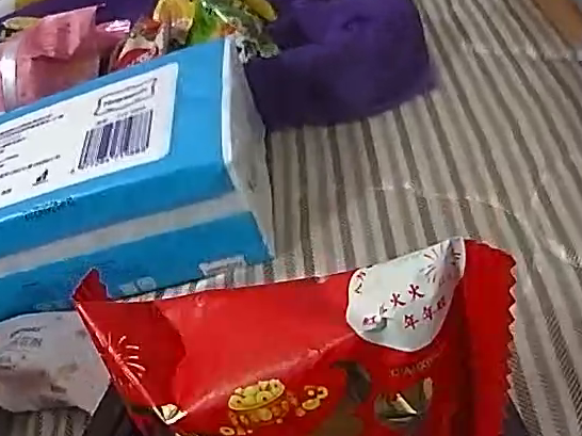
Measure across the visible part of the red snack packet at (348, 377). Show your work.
Physical span ~ 5.8 cm
Opposite edges: (116, 385), (507, 373)
Apparent span = sqrt((507 - 116)**2 + (385 - 373)**2) = 391 px
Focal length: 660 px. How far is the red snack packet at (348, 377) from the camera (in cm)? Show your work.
Distance from the camera = focal length * physical span / apparent span = 660 * 5.8 / 391 = 9.8 cm
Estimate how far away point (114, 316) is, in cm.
9.9
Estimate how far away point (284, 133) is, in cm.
31.4
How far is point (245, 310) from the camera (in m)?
0.099
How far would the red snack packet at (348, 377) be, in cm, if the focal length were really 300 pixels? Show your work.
Distance from the camera = focal length * physical span / apparent span = 300 * 5.8 / 391 = 4.5 cm
